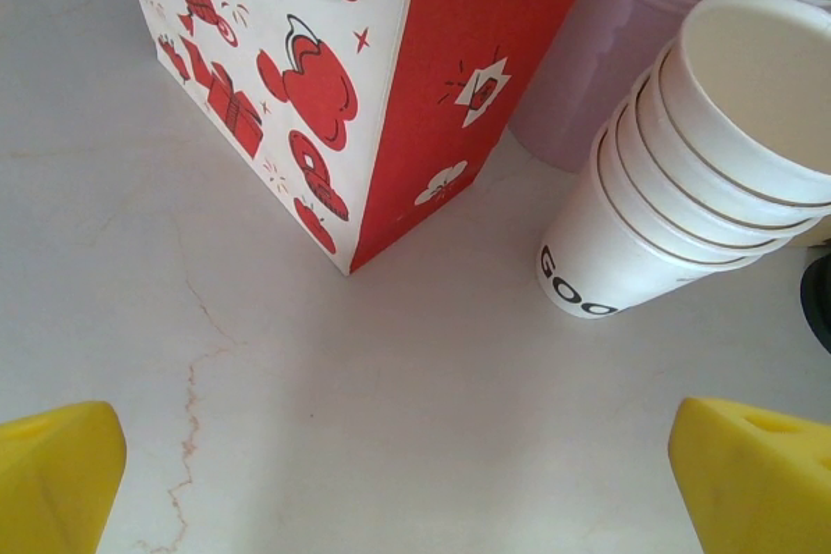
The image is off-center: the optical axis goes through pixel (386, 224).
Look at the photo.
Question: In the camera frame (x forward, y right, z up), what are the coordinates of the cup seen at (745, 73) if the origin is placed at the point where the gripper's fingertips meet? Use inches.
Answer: (4.6, 5.4, 3.7)

